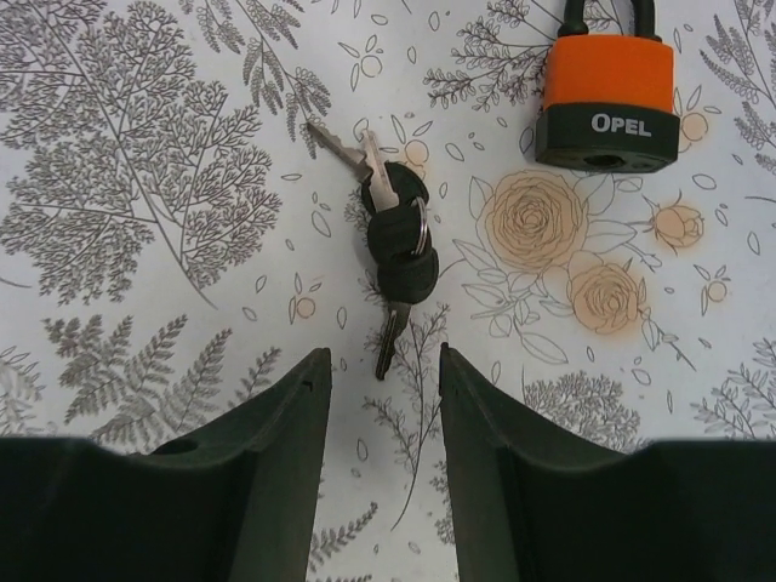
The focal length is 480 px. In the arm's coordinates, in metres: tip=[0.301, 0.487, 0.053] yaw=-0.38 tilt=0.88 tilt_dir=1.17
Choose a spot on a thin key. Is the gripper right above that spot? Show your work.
Thin key: at (397, 324)
Where the gripper would land: (383, 348)
Gap right in the picture ≈ 0.005 m
Gap up in the picture ≈ 0.009 m
Picture right, in the arm's axes = (cos(yaw), sin(yaw)) = (cos(-0.38), sin(-0.38)) = (0.929, -0.371)
Picture up, in the arm's axes = (-sin(yaw), cos(yaw)) = (0.371, 0.929)
Move = gap right × picture right + gap up × picture up = 0.005 × (0.929, -0.371) + 0.009 × (0.371, 0.929) = (0.008, 0.007) m
Target = tip + move = (0.301, 0.487) + (0.008, 0.007) = (0.309, 0.494) m
Distance to move = √(0.008² + 0.007²) = 0.011 m
Lined up (within 0.02 m)? 0.011 < 0.02, so yes
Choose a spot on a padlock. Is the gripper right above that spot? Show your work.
Padlock: at (608, 120)
Where the gripper would land: (383, 348)
Gap right in the picture ≈ 0.074 m
Gap up in the picture ≈ 0.077 m
Picture right, in the arm's axes = (cos(yaw), sin(yaw)) = (cos(-0.38), sin(-0.38)) = (0.929, -0.371)
Picture up, in the arm's axes = (-sin(yaw), cos(yaw)) = (0.371, 0.929)
Move = gap right × picture right + gap up × picture up = 0.074 × (0.929, -0.371) + 0.077 × (0.371, 0.929) = (0.097, 0.044) m
Target = tip + move = (0.301, 0.487) + (0.097, 0.044) = (0.398, 0.531) m
Distance to move = √(0.097² + 0.044²) = 0.107 m
Lined up (within 0.02 m)? 0.107 ≥ 0.02, so no
